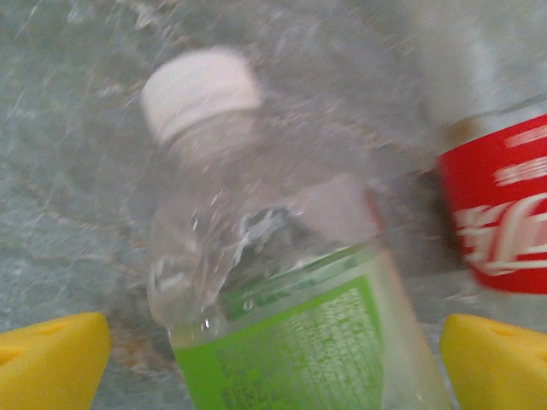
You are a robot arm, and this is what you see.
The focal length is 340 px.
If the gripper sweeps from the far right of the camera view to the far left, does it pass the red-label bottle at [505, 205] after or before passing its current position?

Before

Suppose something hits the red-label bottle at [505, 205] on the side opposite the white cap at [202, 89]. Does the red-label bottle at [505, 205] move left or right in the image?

Left

